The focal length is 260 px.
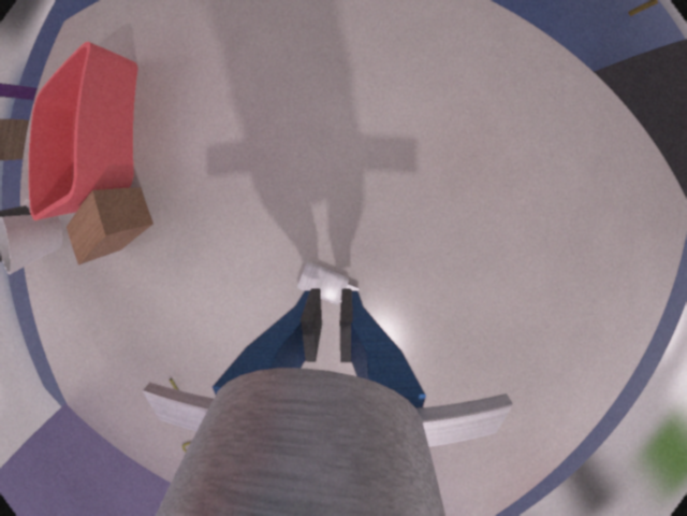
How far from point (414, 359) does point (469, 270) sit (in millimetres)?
84

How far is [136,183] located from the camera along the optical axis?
0.169 metres

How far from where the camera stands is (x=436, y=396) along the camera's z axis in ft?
0.670

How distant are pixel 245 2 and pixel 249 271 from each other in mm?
227

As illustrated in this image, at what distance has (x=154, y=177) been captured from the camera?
6.60 inches

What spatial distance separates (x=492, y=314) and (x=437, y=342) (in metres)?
0.051

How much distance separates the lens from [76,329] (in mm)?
223

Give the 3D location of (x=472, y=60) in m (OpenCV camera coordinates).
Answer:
(0.095, -0.145, 0.135)

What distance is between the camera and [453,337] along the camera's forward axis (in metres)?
0.188

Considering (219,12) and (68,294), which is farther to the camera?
(68,294)

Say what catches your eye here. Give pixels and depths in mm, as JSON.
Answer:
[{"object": "bin", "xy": [93, 137], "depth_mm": 115}, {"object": "block", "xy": [107, 223], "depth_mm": 128}, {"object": "plug", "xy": [324, 282], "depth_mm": 173}]

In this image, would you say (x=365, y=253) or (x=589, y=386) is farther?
(x=589, y=386)

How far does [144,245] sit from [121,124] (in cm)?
11.2

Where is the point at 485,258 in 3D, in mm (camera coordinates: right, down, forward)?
(105, 0, 171)

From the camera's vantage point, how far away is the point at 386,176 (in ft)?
0.530

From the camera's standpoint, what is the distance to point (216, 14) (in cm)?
13.0

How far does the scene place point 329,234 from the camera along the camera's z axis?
0.173 meters

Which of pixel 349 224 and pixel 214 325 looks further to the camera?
pixel 214 325
